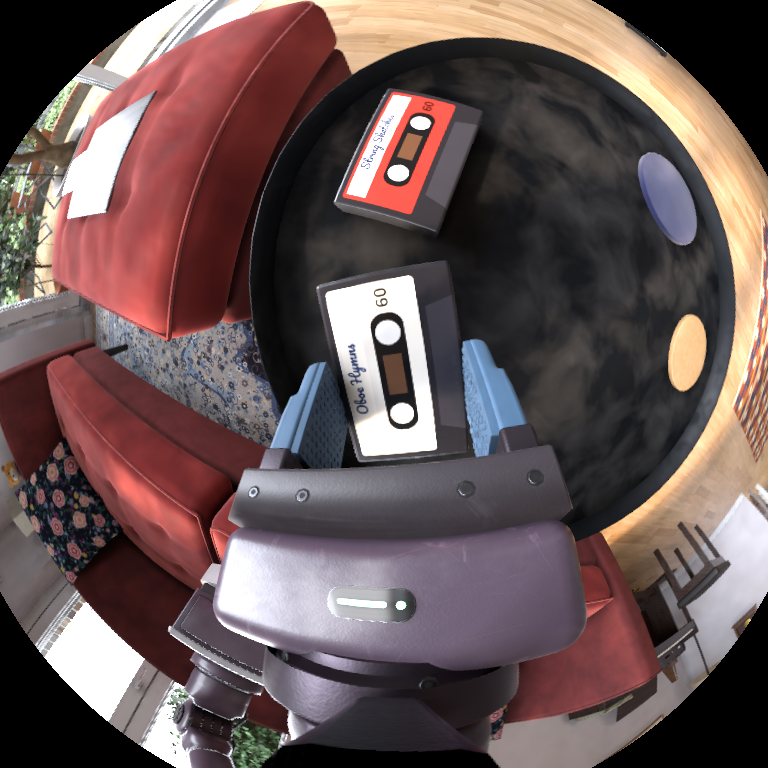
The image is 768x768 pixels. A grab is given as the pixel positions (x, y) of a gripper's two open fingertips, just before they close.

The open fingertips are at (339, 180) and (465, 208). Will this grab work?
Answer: Yes

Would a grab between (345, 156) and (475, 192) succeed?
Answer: Yes

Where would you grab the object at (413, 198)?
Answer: [[351, 147], [477, 181]]

